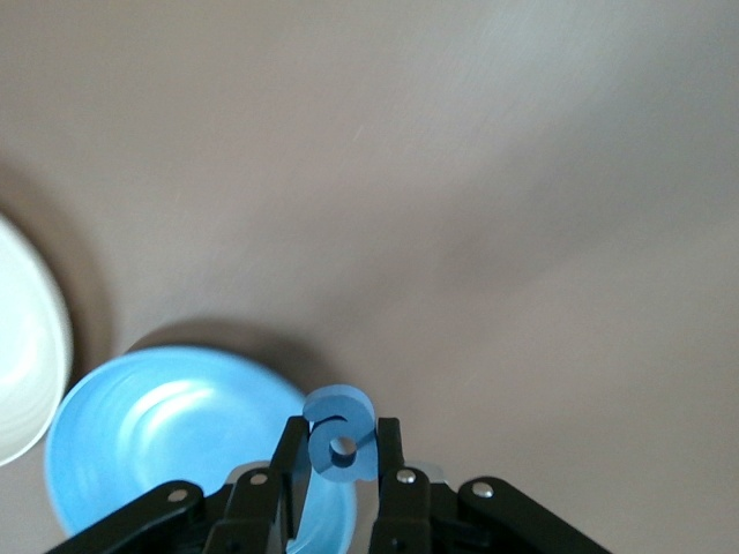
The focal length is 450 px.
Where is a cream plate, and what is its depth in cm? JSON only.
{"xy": [24, 346], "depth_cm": 29.0}
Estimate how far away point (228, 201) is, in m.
0.255
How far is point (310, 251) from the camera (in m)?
0.258
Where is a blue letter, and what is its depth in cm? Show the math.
Pixel: (341, 434)
Opposite edges: (338, 384), (342, 481)
Apparent size = sqrt((342 - 338)^2 + (481 - 384)^2) = 97 px
Real size: about 3.2 cm
Depth = focal length * real size / apparent size = 450 * 3.2 / 97 = 14.8 cm
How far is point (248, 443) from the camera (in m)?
0.290
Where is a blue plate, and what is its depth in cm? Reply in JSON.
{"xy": [161, 450], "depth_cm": 30.0}
